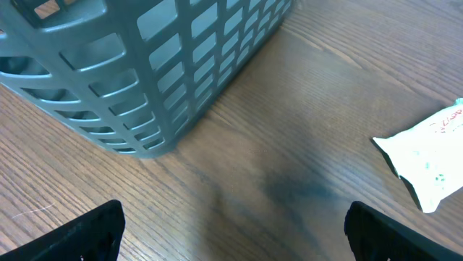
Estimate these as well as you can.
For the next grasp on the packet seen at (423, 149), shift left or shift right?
Right.

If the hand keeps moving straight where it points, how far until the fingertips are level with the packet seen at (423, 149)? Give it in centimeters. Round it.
Approx. 14 cm.

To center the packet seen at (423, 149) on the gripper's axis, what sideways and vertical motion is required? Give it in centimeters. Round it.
20 cm to the right, 5 cm down.

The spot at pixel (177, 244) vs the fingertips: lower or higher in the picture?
Lower.

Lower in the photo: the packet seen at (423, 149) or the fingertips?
The fingertips.

